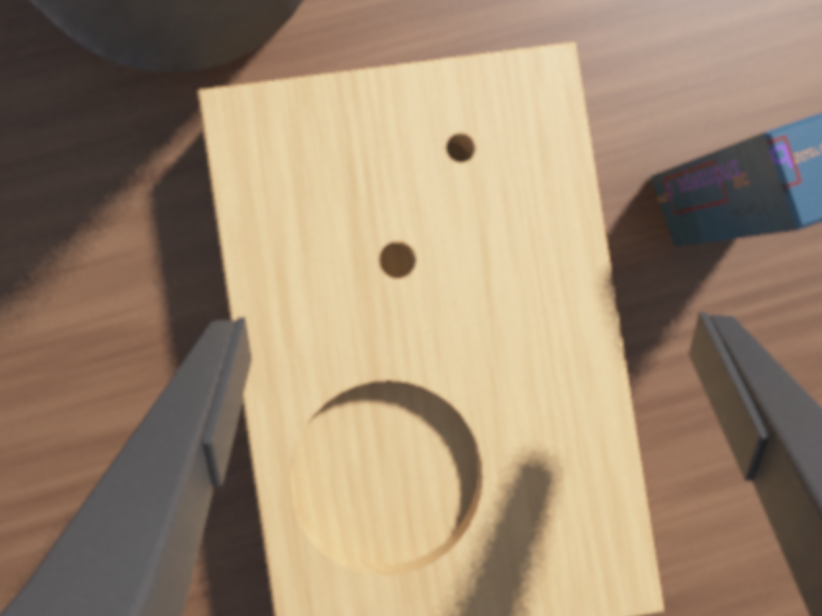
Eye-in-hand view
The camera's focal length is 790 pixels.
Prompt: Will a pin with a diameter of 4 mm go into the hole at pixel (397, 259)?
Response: yes

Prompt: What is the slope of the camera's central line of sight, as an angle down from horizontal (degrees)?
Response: 85°

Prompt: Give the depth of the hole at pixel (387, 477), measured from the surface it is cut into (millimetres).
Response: 6 mm

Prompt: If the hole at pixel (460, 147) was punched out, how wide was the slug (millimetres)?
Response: 6 mm

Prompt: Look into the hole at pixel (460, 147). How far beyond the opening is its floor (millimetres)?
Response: 12 mm

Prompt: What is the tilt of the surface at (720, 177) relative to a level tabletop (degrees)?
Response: 90°

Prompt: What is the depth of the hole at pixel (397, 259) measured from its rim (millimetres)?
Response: 9 mm

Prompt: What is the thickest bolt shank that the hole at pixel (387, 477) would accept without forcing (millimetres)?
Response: 40 mm

